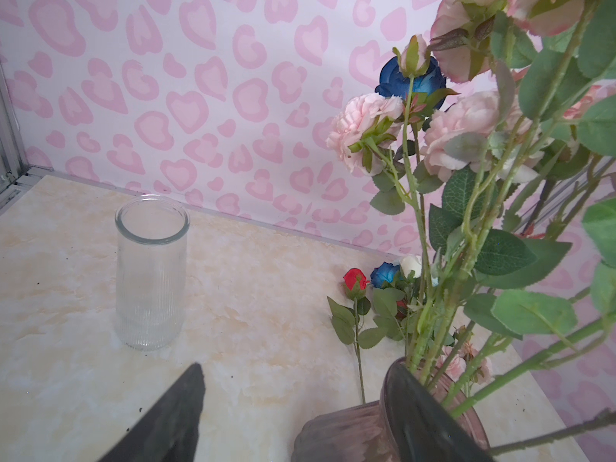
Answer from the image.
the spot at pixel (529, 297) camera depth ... 0.160 m
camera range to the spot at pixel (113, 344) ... 0.334 m
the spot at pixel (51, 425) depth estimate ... 0.262 m
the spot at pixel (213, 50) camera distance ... 0.422 m
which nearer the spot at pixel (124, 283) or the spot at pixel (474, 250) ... the spot at pixel (474, 250)
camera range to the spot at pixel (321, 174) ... 0.595 m
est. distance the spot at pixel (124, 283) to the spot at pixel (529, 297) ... 0.352 m
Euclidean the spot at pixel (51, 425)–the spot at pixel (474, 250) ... 0.436 m
